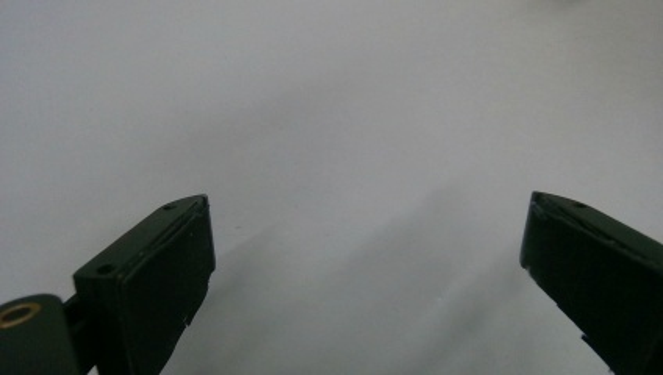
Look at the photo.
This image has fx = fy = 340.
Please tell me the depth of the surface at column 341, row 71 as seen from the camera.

Approximately 15.8 centimeters.

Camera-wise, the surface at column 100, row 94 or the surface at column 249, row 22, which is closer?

The surface at column 100, row 94.

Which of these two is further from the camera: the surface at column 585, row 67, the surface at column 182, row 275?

The surface at column 585, row 67.

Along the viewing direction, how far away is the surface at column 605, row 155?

Approximately 14.4 centimeters.

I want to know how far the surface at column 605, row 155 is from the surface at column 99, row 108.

Approximately 21.4 centimeters.

